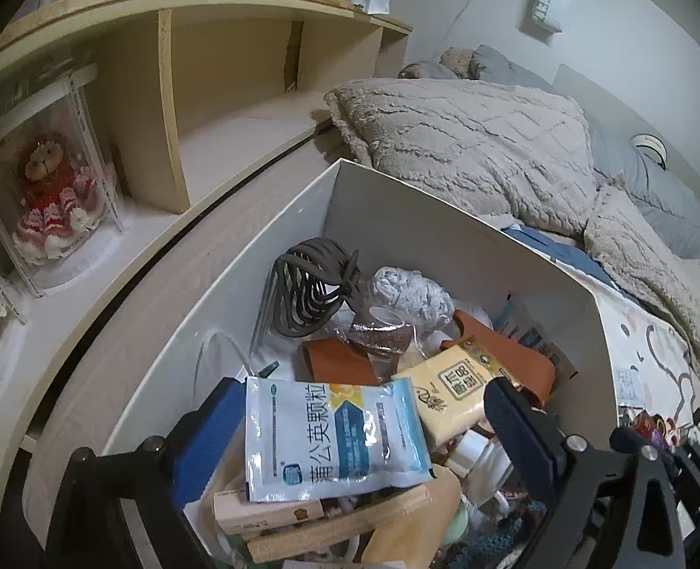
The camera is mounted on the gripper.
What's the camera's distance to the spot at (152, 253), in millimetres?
I'd say 288 millimetres.

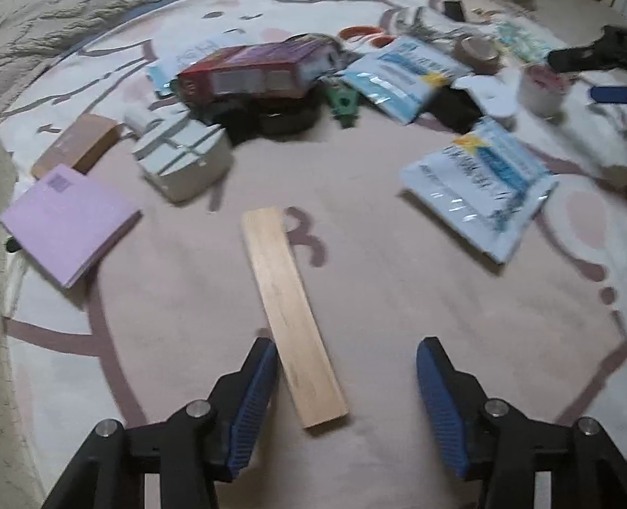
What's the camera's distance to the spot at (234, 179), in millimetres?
I'd say 179 millimetres.

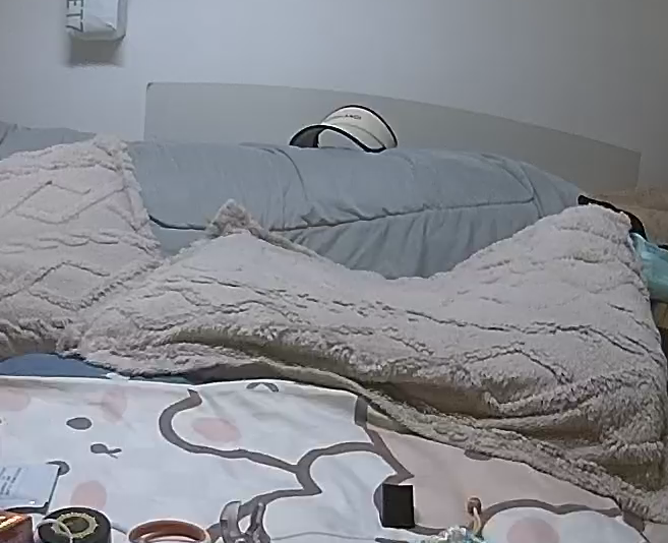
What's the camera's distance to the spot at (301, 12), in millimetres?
I'd say 1315 millimetres.

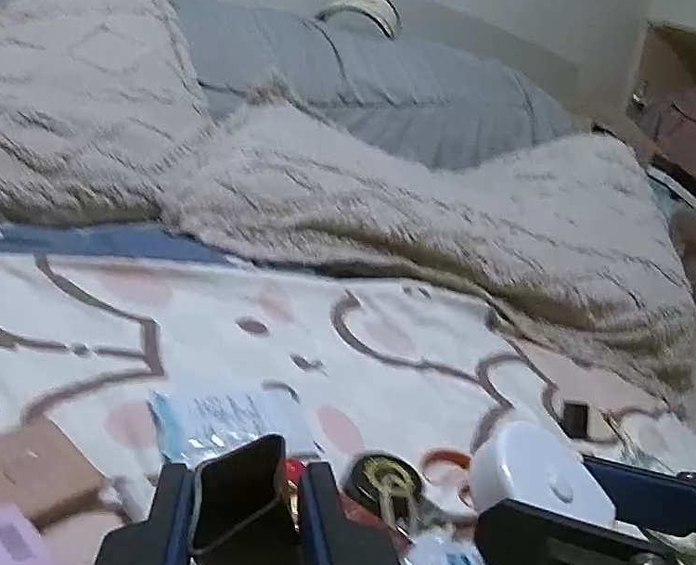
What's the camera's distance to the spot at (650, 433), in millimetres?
I'd say 498 millimetres.

